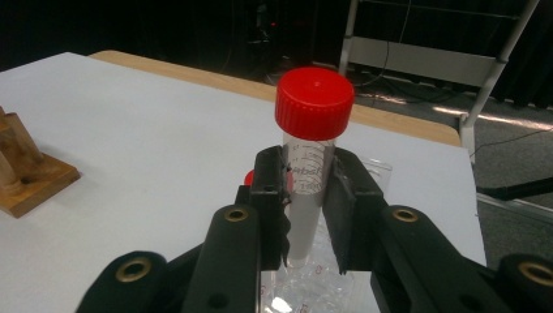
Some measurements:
The real-world width of the red cap at (316,94) is close to 1.7 cm.
